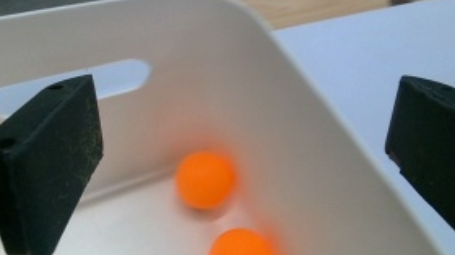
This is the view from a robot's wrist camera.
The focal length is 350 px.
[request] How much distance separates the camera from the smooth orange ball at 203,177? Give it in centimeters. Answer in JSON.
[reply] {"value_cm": 24.3}
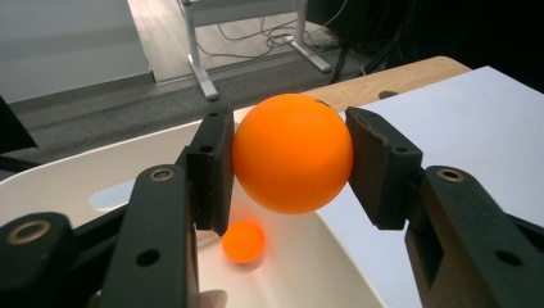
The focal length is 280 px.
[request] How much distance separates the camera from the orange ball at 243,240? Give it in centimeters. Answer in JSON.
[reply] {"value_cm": 27.3}
